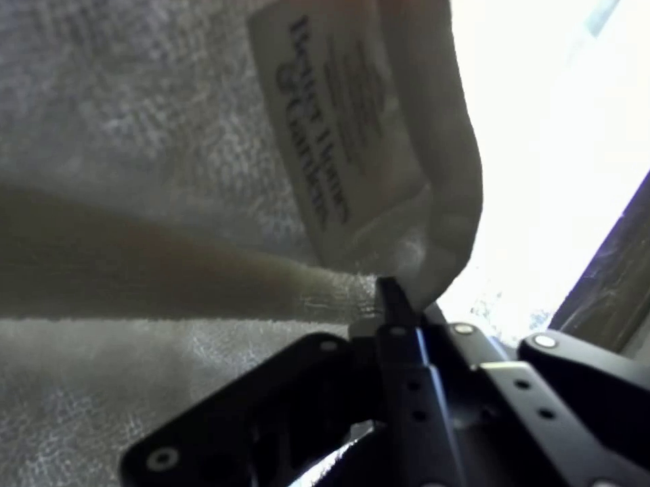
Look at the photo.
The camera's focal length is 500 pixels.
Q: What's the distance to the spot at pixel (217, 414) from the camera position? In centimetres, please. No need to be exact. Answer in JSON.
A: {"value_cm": 9}
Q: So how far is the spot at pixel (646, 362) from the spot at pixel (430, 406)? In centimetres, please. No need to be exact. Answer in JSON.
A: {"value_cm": 17}
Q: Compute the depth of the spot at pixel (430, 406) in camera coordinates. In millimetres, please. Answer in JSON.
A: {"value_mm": 91}
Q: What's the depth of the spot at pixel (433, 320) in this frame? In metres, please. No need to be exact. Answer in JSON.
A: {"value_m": 0.14}
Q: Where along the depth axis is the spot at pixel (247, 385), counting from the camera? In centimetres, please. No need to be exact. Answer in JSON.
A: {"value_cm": 10}
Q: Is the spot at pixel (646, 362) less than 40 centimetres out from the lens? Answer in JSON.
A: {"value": true}
